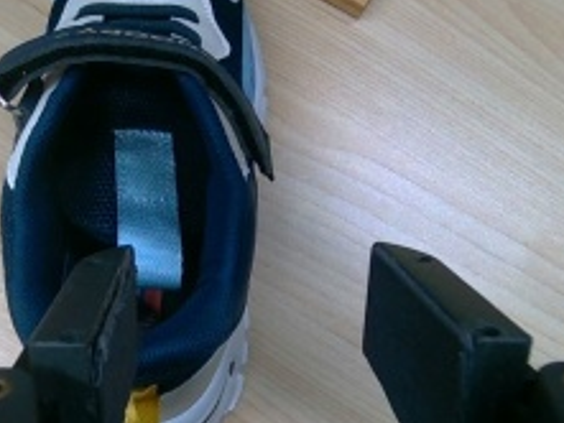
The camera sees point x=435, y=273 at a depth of 9 centimeters.
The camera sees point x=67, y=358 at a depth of 7 centimeters.
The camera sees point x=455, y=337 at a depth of 8 centimeters.
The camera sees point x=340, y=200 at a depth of 25 centimeters.
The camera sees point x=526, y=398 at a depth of 7 centimeters.
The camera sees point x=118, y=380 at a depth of 8 centimeters.
